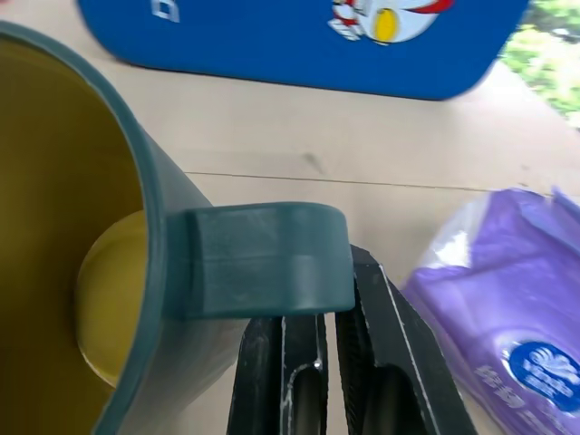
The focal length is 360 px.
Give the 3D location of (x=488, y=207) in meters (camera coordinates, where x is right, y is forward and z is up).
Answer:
(0.101, 0.178, 0.005)

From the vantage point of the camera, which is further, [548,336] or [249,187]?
[249,187]

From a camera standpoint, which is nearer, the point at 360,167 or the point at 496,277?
the point at 496,277

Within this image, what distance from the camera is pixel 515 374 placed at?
0.135 m

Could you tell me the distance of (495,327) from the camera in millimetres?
145

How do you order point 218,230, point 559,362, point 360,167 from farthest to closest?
1. point 360,167
2. point 559,362
3. point 218,230

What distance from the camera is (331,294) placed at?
0.201 feet

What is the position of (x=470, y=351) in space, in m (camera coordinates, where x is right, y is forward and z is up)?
(0.077, 0.147, -0.055)

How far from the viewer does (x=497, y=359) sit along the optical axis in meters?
0.140

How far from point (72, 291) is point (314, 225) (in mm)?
122

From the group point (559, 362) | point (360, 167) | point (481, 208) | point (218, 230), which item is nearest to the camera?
point (218, 230)

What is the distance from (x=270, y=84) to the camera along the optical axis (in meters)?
0.306

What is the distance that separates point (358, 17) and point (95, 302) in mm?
254

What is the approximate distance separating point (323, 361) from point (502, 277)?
0.132 metres

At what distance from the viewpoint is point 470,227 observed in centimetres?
17.5

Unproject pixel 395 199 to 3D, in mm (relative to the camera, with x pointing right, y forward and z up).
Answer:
(71, 231, 11)

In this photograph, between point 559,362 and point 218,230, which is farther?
point 559,362

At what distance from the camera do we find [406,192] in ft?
0.779

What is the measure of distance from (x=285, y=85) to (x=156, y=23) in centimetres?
11.0

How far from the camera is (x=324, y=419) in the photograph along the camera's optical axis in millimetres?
63

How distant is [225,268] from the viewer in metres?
0.058

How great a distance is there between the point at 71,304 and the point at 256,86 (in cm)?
22.7

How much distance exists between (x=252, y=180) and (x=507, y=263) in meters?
0.142
